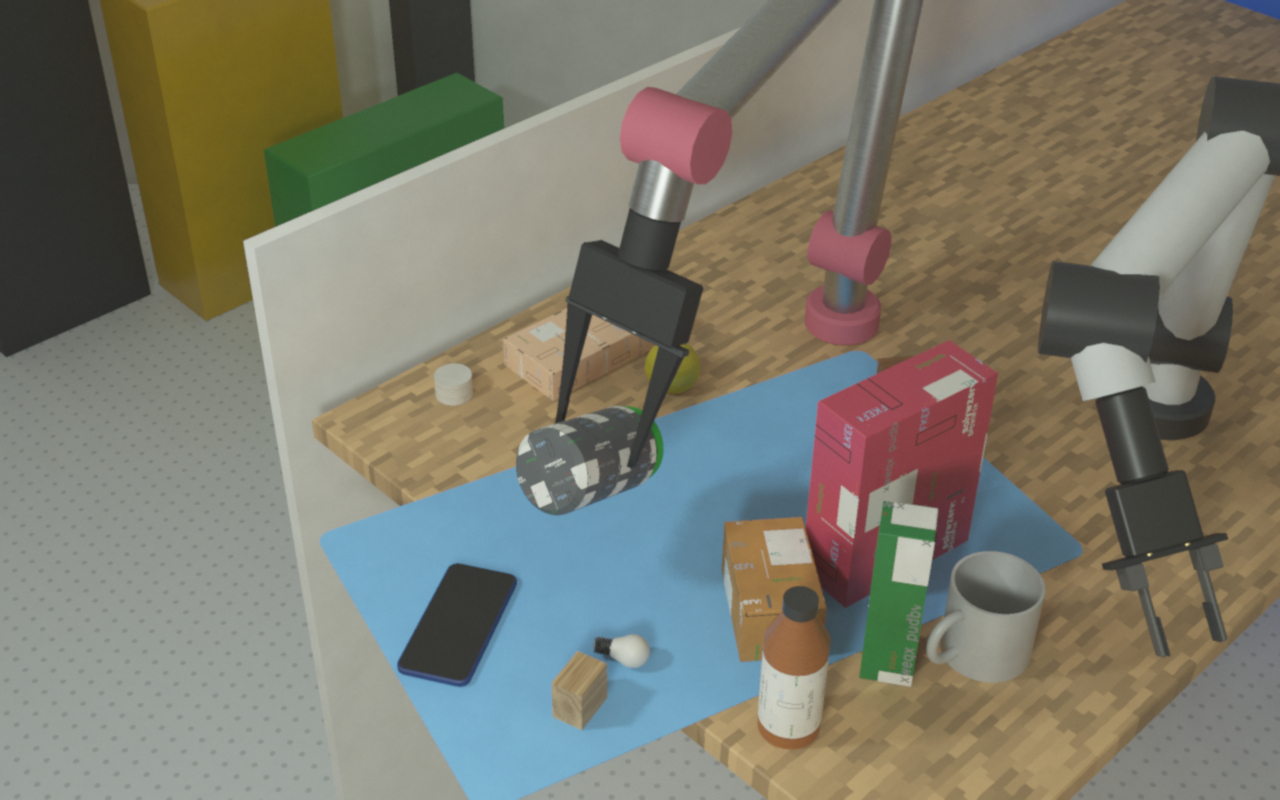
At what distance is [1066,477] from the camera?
1719 millimetres

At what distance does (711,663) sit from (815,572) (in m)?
0.128

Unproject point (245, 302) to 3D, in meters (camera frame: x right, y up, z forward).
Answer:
(-0.877, 0.217, 3.608)

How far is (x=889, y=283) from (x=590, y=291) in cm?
64.4

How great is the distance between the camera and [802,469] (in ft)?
5.658

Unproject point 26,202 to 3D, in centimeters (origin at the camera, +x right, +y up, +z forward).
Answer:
(-125.2, 40.3, 331.0)

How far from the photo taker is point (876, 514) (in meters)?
1.507

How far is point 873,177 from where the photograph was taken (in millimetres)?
1799

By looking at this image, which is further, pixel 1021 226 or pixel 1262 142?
pixel 1021 226

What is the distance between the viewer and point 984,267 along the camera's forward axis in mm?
2036

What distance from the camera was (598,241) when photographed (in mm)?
1479

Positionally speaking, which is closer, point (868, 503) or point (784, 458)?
point (868, 503)

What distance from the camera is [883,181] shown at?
181.2 centimetres

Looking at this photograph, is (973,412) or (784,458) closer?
(973,412)

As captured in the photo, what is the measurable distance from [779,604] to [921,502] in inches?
7.11

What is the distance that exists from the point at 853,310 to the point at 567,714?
0.671m

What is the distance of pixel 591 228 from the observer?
2.050 metres
